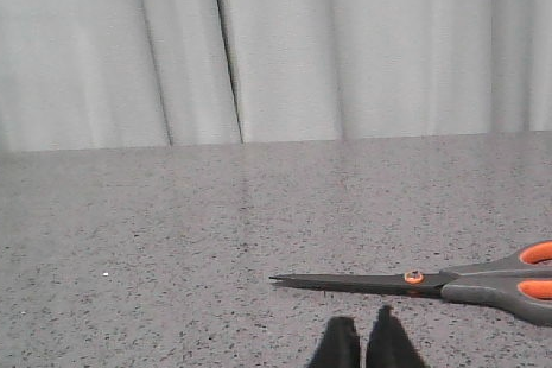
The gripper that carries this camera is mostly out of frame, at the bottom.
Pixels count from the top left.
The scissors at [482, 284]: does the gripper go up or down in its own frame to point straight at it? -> down
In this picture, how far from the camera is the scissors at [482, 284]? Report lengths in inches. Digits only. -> 12.2
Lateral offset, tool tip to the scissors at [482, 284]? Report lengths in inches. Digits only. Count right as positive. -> 2.6
